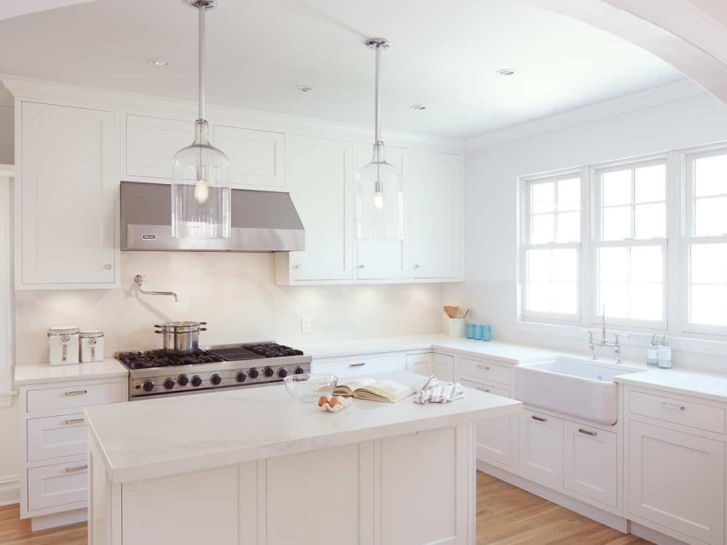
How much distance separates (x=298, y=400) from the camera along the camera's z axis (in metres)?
2.61

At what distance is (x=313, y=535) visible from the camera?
2413 mm

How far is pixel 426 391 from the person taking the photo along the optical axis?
104 inches

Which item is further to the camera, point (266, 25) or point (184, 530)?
point (266, 25)

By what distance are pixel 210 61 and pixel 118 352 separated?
2.16 meters

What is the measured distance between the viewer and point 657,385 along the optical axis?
10.7ft

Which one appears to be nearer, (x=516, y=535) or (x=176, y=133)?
(x=516, y=535)

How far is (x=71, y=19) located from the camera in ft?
8.89

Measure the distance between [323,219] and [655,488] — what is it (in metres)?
2.90

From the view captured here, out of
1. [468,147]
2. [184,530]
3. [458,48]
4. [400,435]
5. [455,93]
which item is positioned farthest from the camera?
[468,147]

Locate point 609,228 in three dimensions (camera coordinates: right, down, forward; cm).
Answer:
(182, -33, 429)

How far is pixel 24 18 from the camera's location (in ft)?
8.79

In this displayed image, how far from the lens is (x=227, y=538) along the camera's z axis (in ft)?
7.29

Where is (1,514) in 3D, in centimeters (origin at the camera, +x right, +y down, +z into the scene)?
(-231, 155, 374)

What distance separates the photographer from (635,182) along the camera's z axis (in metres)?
4.11

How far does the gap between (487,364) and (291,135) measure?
2305 millimetres

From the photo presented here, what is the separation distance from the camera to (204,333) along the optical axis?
4495 millimetres

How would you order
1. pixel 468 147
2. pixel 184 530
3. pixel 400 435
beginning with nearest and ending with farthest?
pixel 184 530 < pixel 400 435 < pixel 468 147

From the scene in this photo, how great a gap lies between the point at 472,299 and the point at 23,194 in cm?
365

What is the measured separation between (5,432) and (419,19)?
3.71 meters

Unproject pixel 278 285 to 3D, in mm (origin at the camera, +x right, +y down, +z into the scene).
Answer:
(-696, 105, 4770)

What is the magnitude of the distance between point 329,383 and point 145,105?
2442 millimetres

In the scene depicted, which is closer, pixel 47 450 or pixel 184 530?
pixel 184 530
